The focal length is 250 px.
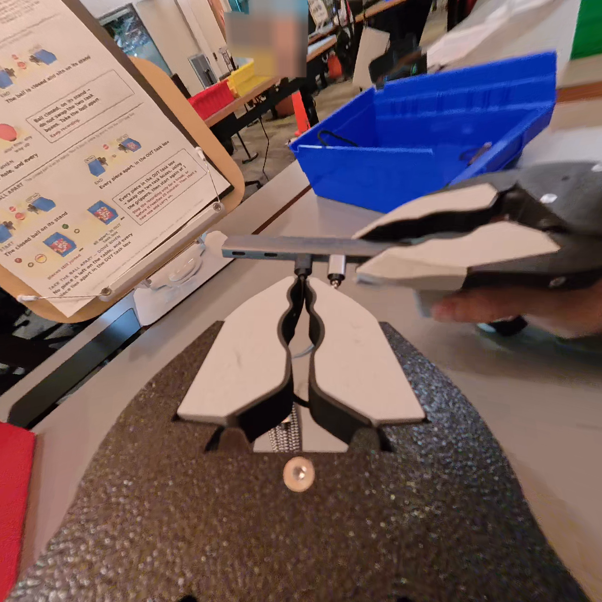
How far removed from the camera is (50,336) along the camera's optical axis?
2093mm

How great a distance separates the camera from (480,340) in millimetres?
219

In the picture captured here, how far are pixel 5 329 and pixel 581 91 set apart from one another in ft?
7.937

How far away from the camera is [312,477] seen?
4.9cm

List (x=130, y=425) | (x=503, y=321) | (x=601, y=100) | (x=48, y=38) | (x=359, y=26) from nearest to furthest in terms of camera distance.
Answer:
(x=130, y=425) < (x=503, y=321) < (x=48, y=38) < (x=601, y=100) < (x=359, y=26)

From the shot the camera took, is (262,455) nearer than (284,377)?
Yes

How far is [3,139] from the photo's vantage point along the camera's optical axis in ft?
0.984

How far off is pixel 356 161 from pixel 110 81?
13.65 inches

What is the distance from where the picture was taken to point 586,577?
128 millimetres

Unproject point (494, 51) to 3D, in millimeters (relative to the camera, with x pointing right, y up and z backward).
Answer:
(452, 583, -591)

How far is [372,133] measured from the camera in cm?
51.8

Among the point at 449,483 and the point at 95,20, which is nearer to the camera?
the point at 449,483

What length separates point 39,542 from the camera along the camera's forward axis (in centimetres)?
25.9

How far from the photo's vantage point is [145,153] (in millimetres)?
354

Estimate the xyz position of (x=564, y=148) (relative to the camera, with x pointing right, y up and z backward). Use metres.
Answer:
(0.338, 0.196, -0.325)

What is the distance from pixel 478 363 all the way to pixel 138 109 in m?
0.510

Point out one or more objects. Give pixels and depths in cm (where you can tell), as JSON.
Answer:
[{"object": "instruction sheet", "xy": [97, 163], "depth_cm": 33.4}, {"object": "silver plug", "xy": [336, 265], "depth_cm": 15.1}, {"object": "grey table", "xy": [456, 374]}, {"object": "blue bin", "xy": [424, 146]}, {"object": "black usb-c plug", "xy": [303, 263], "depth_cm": 15.2}, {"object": "slim grey hub", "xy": [293, 246], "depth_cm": 16.1}]

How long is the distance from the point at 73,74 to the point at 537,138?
0.630 m
